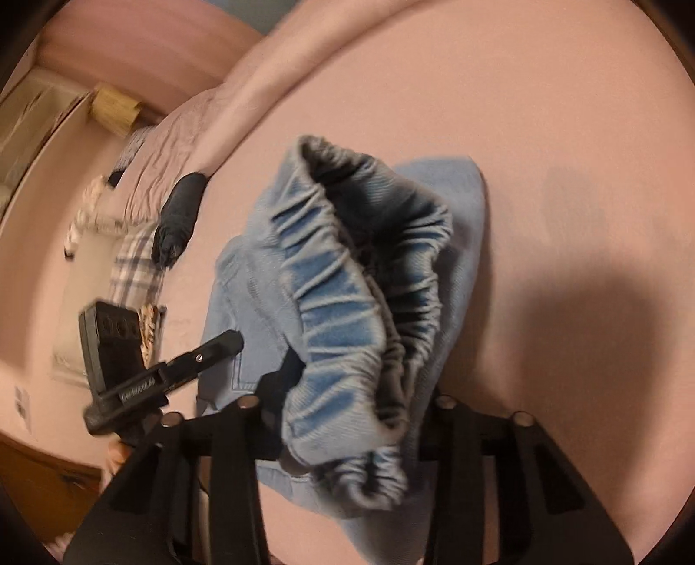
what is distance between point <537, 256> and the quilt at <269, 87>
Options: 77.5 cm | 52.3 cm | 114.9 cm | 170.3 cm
52.3 cm

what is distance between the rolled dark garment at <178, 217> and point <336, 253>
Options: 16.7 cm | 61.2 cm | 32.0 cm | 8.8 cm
61.2 cm

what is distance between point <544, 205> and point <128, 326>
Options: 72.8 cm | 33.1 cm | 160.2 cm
33.1 cm

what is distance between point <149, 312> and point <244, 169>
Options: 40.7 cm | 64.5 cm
40.7 cm

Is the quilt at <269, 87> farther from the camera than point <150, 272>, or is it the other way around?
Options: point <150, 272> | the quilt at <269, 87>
point <150, 272>

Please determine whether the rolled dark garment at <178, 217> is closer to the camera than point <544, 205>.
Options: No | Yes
No

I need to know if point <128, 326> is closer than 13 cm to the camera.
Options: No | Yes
No

